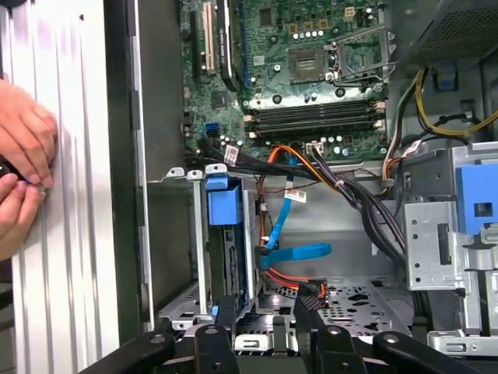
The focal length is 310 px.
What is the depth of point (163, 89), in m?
0.326
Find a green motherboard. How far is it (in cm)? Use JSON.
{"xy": [281, 72], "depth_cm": 37.9}
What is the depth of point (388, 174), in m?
0.336
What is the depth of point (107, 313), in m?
0.433
